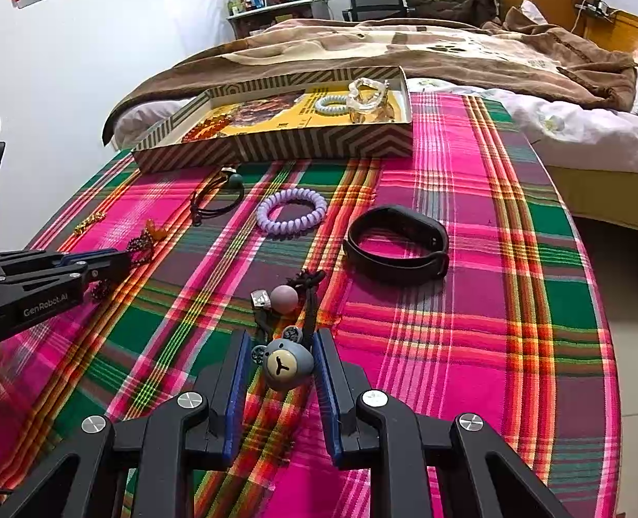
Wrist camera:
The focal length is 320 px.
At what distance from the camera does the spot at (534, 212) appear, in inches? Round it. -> 8 inches or so.
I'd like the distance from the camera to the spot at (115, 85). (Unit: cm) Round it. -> I'd say 124 centimetres.
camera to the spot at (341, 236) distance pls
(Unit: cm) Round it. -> It's about 22 centimetres away.
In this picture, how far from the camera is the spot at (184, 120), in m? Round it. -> It's about 0.43 metres away.
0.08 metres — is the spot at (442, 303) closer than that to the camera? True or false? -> False.
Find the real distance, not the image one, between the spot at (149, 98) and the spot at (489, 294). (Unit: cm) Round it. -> About 92 centimetres.
